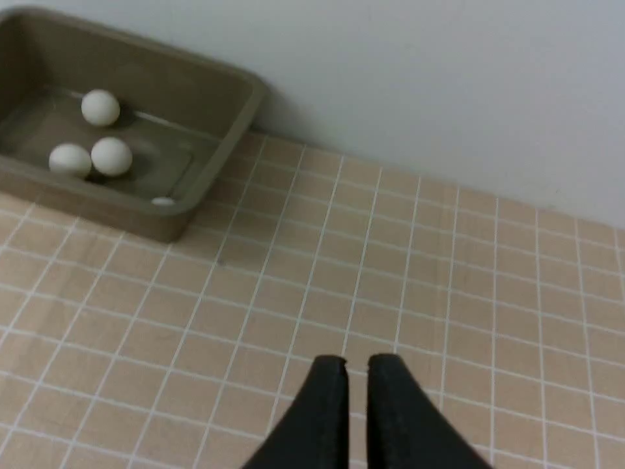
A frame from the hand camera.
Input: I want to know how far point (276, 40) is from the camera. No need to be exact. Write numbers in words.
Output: sixty-three centimetres
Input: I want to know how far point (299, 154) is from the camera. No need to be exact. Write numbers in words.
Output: seventy-one centimetres
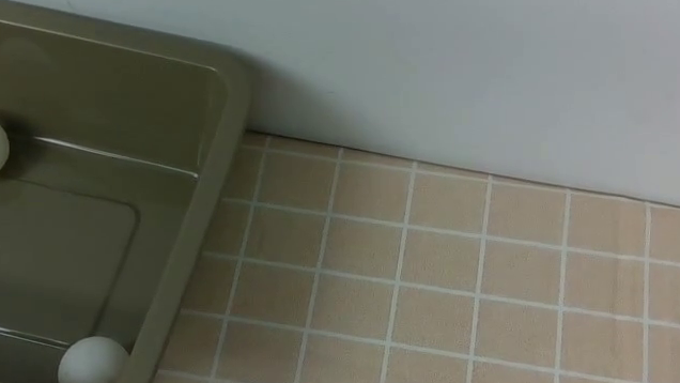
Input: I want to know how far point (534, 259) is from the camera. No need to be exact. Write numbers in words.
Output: fifty-eight centimetres
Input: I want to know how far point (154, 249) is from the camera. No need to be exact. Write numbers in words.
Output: fifty-nine centimetres
